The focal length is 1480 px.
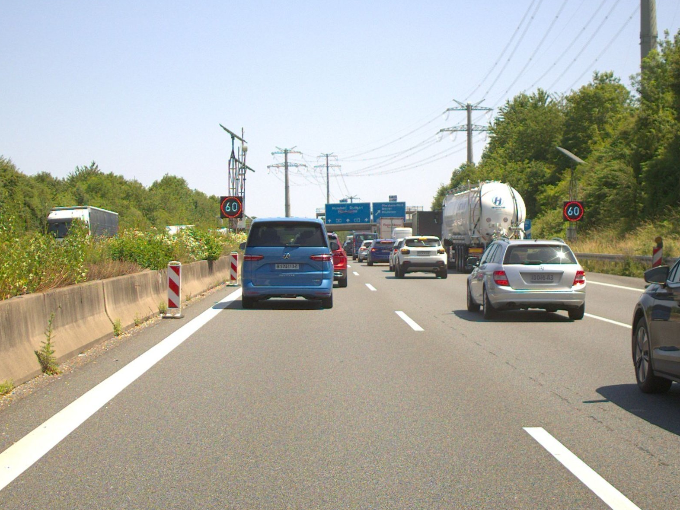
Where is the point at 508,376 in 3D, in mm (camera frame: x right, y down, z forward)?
(1808, 1292, 15911)

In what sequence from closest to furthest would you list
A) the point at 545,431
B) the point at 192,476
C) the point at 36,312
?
the point at 192,476 < the point at 545,431 < the point at 36,312

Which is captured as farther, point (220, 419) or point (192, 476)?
point (220, 419)

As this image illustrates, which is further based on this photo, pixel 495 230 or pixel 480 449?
pixel 495 230

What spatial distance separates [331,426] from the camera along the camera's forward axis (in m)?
11.7

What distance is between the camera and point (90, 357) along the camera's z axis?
17.8 meters

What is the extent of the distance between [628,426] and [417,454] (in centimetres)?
221

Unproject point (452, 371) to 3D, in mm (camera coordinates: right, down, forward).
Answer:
(1250, 1283, 16503)

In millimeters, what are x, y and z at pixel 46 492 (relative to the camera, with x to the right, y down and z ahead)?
(-1699, 1372, 8571)

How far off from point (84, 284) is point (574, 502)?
40.3 ft

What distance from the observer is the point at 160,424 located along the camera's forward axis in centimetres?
1168

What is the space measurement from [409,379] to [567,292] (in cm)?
1004

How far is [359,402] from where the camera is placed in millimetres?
13343

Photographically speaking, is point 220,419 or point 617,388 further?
point 617,388

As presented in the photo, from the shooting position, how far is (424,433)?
11.3 metres

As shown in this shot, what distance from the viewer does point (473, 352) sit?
19036 millimetres

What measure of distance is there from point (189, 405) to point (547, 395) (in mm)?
3416

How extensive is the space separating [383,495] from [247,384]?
249 inches

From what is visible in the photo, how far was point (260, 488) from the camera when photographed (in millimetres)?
8961

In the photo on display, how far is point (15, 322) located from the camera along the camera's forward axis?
48.3 feet

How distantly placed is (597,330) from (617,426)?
11.9m

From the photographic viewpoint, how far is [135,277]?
24302mm

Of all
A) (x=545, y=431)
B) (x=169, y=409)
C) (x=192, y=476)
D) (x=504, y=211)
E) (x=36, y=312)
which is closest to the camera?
(x=192, y=476)
